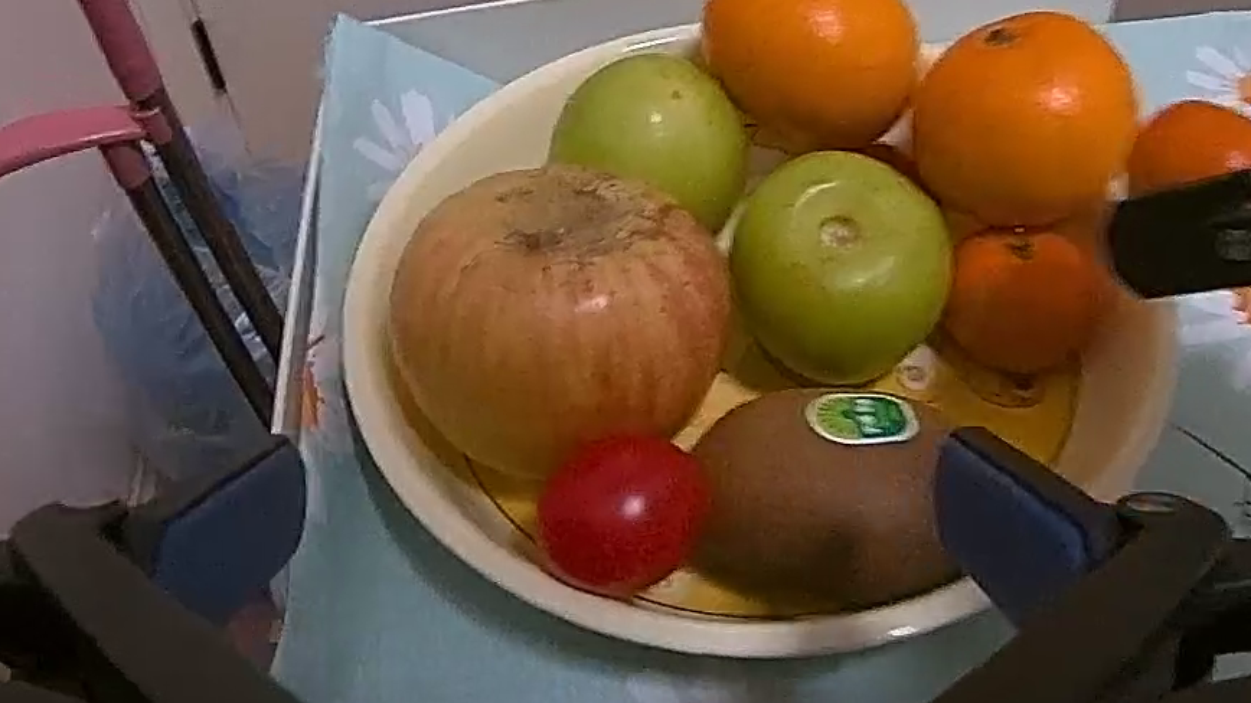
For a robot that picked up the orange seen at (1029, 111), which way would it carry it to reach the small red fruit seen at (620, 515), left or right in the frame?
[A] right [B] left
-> B
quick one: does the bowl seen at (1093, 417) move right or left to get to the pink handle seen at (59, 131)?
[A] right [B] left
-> B
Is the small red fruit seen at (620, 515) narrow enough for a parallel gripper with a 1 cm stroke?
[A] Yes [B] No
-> B
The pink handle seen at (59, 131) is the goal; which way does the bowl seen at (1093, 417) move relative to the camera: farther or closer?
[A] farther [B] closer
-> A
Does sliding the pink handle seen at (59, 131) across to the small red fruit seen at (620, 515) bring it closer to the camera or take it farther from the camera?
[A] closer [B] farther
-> A
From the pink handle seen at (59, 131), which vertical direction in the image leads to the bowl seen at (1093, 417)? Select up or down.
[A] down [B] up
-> A
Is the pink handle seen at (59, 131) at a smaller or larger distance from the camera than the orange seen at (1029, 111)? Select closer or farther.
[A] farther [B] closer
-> A
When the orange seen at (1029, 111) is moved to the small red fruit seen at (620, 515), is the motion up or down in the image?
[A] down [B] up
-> A
